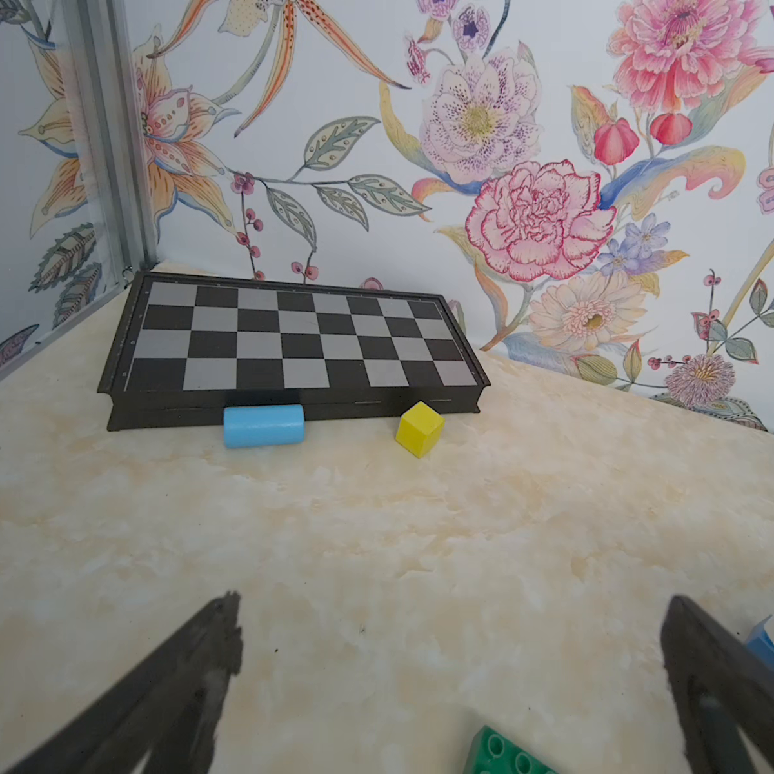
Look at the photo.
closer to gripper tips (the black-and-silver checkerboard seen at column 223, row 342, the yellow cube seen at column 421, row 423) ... The yellow cube
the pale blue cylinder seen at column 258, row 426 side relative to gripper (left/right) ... Left
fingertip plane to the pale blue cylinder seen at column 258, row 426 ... 21.8 cm
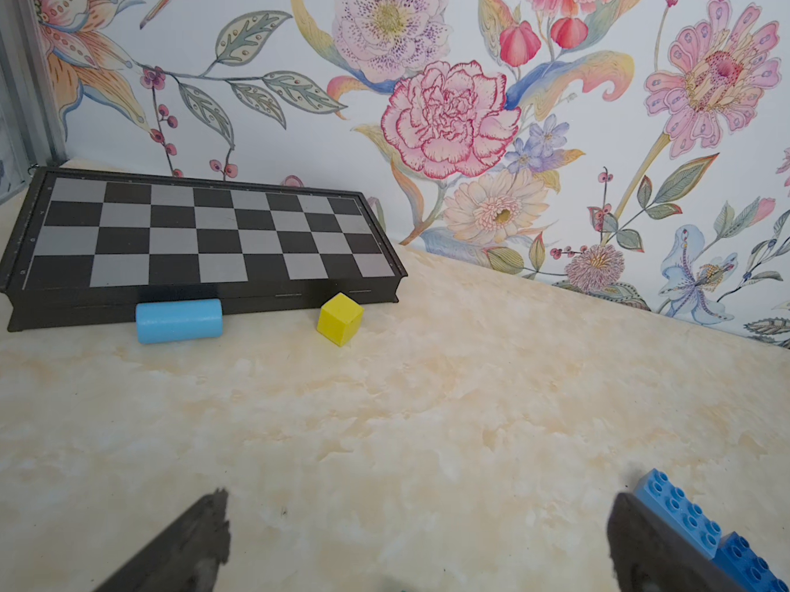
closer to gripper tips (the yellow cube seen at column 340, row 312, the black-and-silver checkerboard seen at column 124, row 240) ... The yellow cube
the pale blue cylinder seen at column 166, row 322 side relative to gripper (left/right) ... Left
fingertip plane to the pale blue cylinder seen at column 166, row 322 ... 19.4 cm
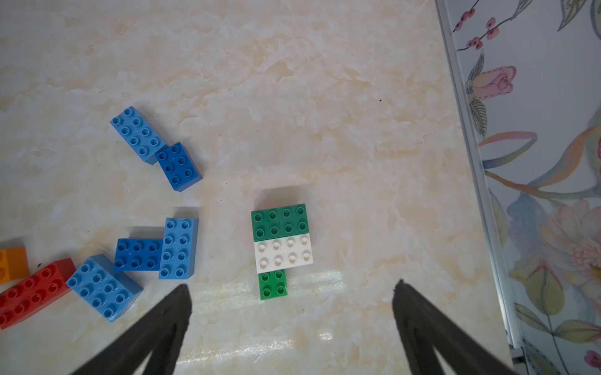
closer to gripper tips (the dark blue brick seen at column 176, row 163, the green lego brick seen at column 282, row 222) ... The green lego brick
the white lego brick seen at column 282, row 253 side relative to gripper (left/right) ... Left
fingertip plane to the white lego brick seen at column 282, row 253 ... 11.7 cm
